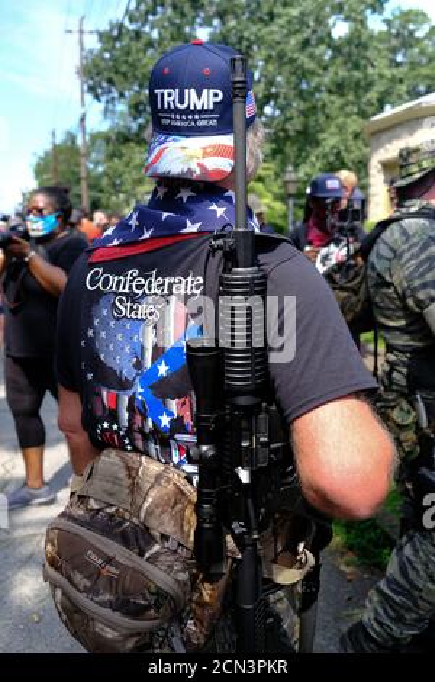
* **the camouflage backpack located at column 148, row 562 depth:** 162 cm
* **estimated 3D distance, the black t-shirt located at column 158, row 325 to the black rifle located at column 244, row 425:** 23 cm
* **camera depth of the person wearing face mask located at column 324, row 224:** 465 cm
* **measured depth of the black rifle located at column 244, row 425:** 159 cm
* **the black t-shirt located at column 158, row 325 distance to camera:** 170 cm
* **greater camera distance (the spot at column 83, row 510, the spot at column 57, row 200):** the spot at column 57, row 200
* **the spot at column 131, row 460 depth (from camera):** 174 cm
